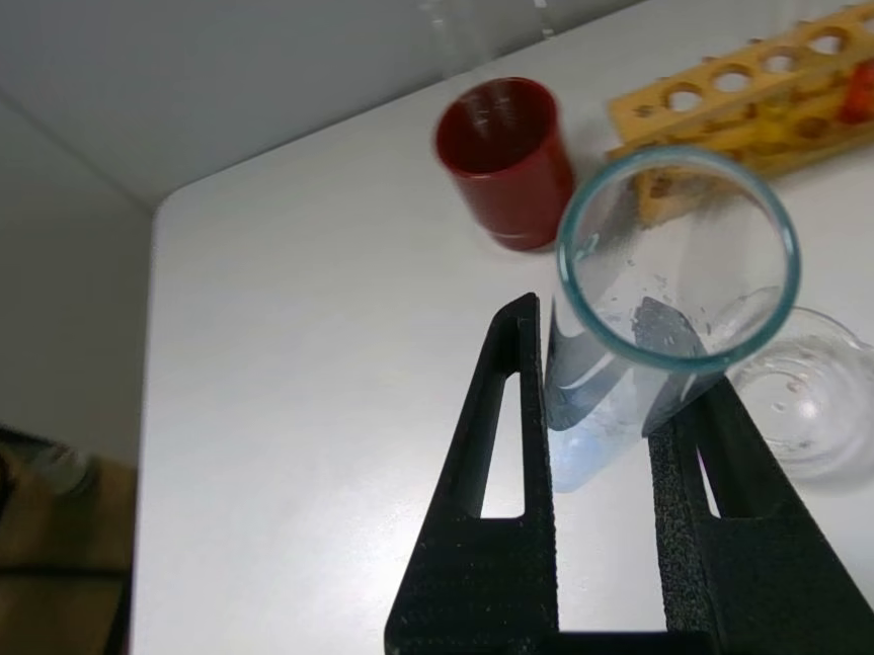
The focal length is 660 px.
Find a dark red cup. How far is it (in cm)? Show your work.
Position in the image: (474, 150)
Edge pixels: (486, 82), (523, 249)
Apparent size = √((523 - 486)² + (249 - 82)²) = 171 px
Real size ≈ 11.2 cm
Depth = focal length × real size / apparent size = 660 × 11.2 / 171 = 43.2 cm
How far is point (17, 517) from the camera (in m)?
1.586
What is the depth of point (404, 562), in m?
0.394
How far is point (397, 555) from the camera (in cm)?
39.8
